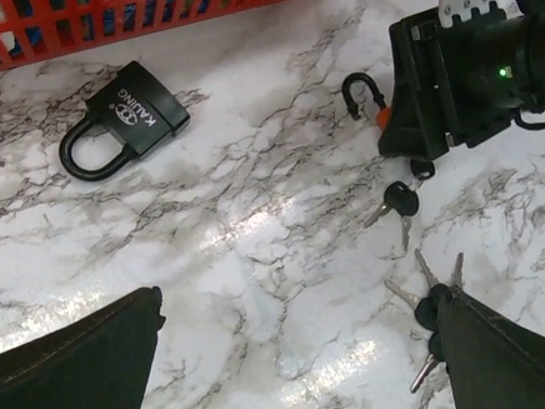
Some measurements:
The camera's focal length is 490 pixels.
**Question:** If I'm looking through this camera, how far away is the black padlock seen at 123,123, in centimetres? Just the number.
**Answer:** 33.6

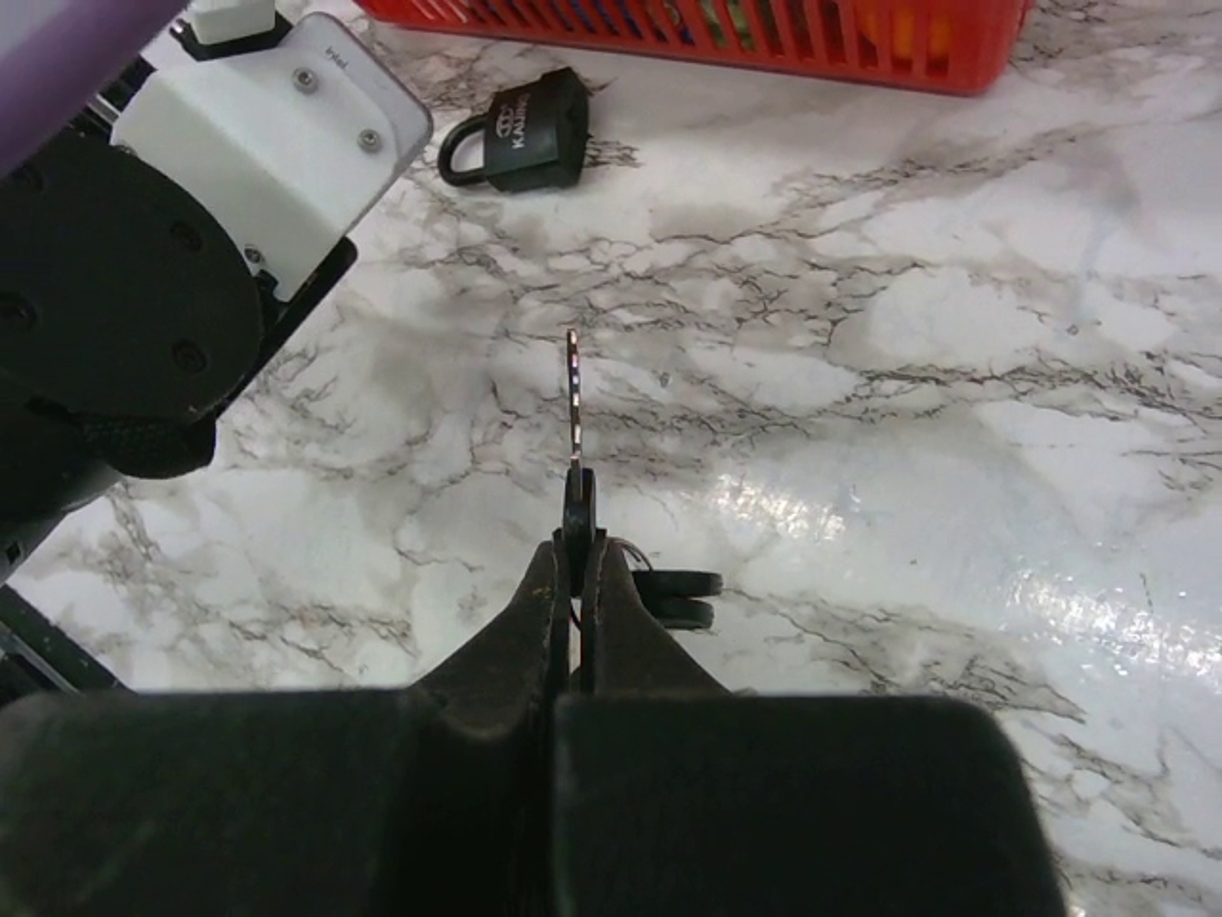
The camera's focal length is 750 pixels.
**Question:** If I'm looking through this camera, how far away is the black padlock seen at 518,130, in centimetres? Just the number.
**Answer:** 38.0

